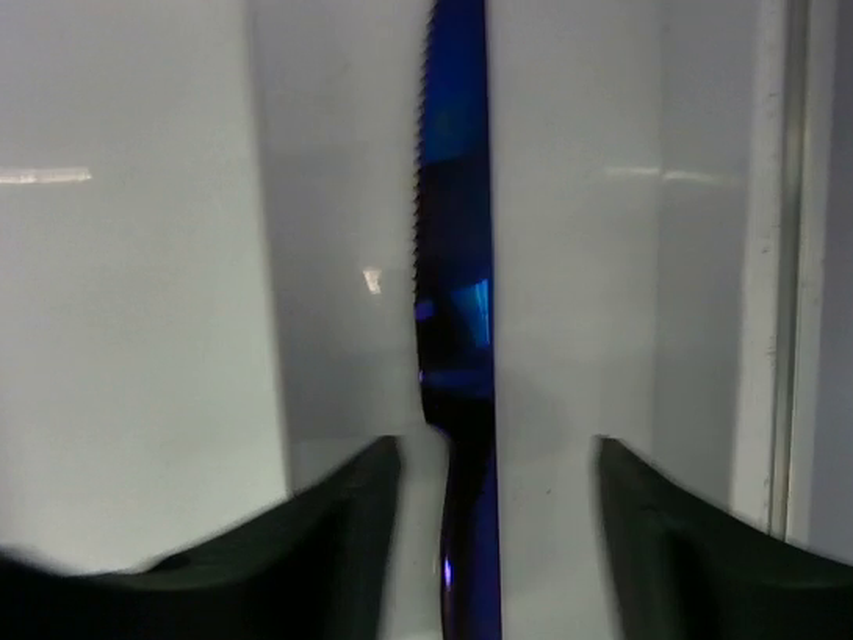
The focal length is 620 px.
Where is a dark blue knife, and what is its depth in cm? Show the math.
Pixel: (454, 237)
Edge pixels: (419, 367), (491, 365)
Span in pixels = √((491 - 419)² + (367 - 365)²) = 72 px
True span ≈ 1.8 cm
Distance from the camera = focal length × true span / span in pixels = 620 × 1.8 / 72 = 15.5 cm
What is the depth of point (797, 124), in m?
0.18
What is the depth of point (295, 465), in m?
0.15
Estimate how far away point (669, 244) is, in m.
0.17
